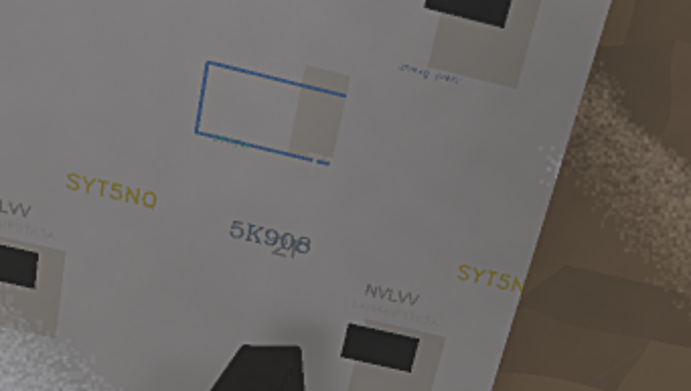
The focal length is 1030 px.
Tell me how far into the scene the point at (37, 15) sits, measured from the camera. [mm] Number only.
144

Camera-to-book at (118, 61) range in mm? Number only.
145

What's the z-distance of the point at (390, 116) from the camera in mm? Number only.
142

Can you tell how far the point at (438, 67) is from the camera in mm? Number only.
138

